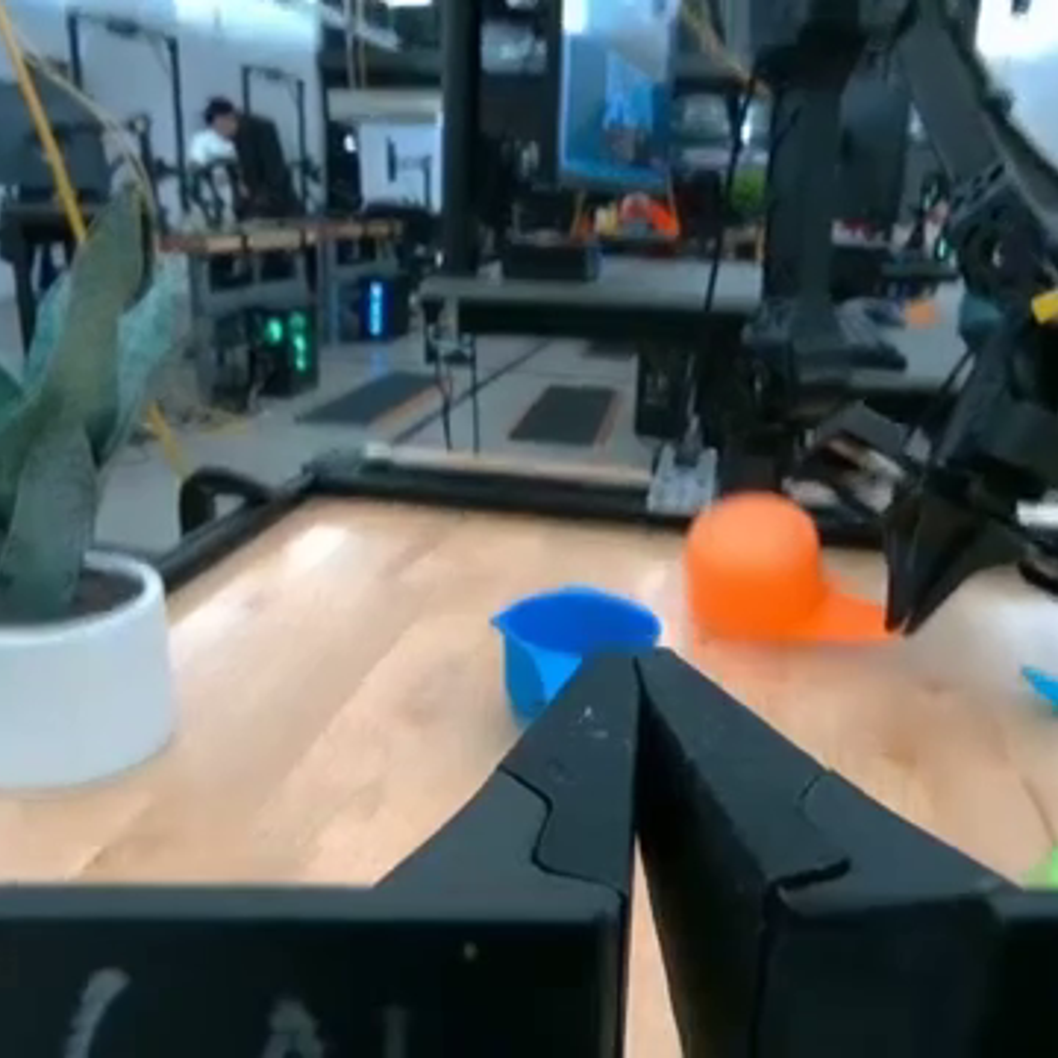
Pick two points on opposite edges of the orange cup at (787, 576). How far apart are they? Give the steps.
True span: about 8.5 cm
Opposite edges: (787, 501), (787, 642)
Span in pixels = 642 - 501 = 141 px
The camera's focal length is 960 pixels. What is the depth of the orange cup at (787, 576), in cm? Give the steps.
Distance = focal length * true span / span in pixels = 960 * 8.5 / 141 = 57.9 cm
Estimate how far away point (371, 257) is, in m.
5.588
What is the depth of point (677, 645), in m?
0.571
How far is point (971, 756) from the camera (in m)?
0.465
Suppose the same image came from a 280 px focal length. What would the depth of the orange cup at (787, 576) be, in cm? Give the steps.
Distance = focal length * true span / span in pixels = 280 * 8.5 / 141 = 16.9 cm
